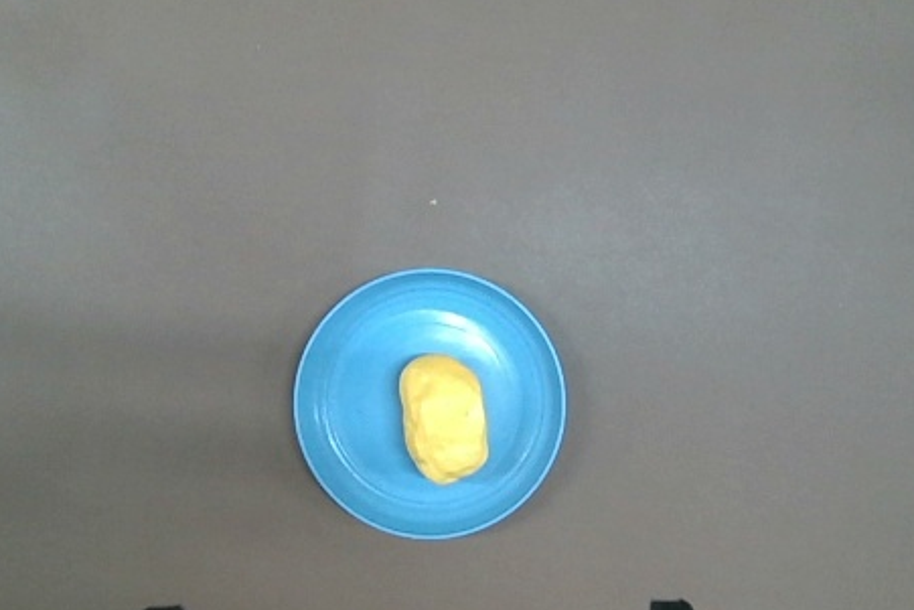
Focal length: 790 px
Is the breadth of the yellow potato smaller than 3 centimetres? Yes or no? No
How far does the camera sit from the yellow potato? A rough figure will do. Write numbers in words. Fifty-four centimetres
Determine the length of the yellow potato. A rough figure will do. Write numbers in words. Nine centimetres
